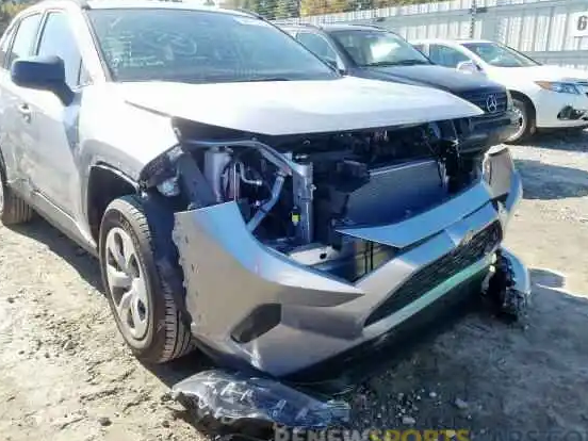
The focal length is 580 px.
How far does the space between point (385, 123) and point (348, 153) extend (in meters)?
0.29

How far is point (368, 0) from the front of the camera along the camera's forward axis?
1110 inches

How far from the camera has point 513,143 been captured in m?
9.46

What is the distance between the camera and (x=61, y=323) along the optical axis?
3.41 m

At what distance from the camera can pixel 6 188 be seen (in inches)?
186

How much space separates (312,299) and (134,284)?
1.06 meters

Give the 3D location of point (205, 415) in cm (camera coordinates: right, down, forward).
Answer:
(-34, 75, 224)

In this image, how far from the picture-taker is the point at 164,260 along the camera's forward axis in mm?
2460

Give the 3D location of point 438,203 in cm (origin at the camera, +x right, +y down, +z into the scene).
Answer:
(65, -7, 265)

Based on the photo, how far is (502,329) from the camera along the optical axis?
3.36m

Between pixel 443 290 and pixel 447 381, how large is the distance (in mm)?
525

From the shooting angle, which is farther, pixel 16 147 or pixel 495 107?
pixel 495 107

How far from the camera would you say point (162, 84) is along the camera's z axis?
112 inches

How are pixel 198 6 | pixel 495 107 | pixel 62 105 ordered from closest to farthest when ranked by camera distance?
pixel 62 105 < pixel 198 6 < pixel 495 107

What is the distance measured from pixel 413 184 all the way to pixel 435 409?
104 centimetres

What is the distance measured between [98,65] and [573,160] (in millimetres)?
7198

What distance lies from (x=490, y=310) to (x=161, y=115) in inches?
89.2

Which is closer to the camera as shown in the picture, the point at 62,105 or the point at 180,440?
the point at 180,440

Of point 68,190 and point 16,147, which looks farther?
point 16,147

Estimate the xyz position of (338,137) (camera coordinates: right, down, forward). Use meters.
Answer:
(0.20, -0.38, 2.68)

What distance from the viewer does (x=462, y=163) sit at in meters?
3.13

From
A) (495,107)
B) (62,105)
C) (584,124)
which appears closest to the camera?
(62,105)

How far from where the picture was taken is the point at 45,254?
448cm
